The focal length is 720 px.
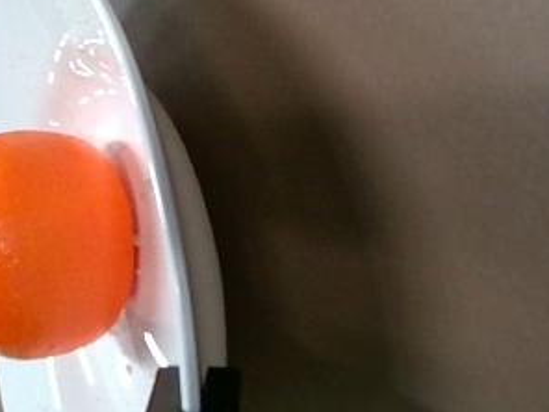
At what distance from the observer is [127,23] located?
0.245 metres

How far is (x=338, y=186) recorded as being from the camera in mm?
171

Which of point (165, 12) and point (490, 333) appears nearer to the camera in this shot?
point (490, 333)

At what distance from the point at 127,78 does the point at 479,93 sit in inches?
2.79

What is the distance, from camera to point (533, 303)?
136 millimetres

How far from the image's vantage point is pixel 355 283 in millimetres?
173

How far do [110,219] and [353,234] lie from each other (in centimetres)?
7.1

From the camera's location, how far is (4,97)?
0.837 ft

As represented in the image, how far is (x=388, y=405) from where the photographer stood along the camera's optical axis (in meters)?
0.171

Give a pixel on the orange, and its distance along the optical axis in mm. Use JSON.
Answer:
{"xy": [32, 242], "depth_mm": 189}

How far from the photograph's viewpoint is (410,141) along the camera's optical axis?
0.152 metres

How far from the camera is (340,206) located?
17.2cm

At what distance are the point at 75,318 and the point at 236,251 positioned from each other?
49 millimetres

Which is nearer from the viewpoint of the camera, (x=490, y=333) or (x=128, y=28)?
(x=490, y=333)

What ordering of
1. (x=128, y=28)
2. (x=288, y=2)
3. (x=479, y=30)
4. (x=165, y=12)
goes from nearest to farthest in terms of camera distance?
(x=479, y=30), (x=288, y=2), (x=165, y=12), (x=128, y=28)

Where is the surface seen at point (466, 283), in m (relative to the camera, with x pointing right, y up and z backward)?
(0.038, -0.015, -0.147)

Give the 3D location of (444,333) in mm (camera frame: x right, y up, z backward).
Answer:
(35, -26, -154)

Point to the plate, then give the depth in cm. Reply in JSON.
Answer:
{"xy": [51, 58], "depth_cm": 23.0}

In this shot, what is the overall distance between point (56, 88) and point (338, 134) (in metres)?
0.115
